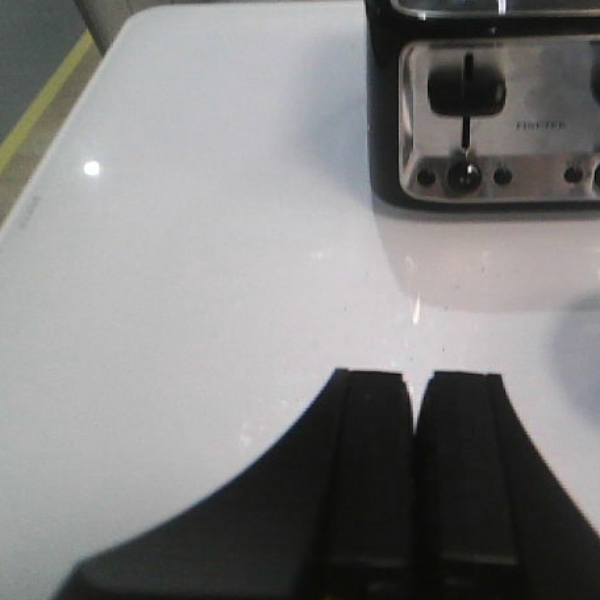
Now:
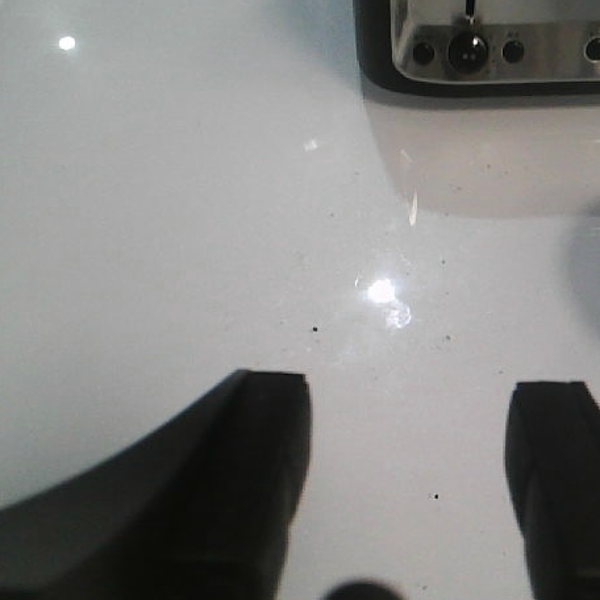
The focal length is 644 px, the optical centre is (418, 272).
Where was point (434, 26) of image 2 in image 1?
[435, 157]
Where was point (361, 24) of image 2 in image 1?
[375, 152]
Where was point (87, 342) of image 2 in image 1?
[124, 418]
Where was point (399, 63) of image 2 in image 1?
[406, 186]
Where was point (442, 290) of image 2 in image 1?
hidden
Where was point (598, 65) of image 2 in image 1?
[575, 187]
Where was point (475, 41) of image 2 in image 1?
[470, 169]
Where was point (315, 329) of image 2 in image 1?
hidden
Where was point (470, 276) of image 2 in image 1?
[467, 362]
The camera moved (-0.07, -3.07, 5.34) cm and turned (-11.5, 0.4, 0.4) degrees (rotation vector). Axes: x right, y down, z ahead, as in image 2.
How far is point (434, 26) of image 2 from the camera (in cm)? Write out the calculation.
Match in image 1: (435, 157)
Lens distortion: small
With the camera's turn undone = (435, 157) rotated by (11.5, -0.4, -0.4) degrees = (430, 17)
Shift in y = 17 − 26 = -9 px, too small to triangulate
Depth ≈ 42.2 cm
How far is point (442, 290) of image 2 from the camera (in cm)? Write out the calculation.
Match in image 1: hidden, so can't triangulate
Depth ≈ 39.0 cm
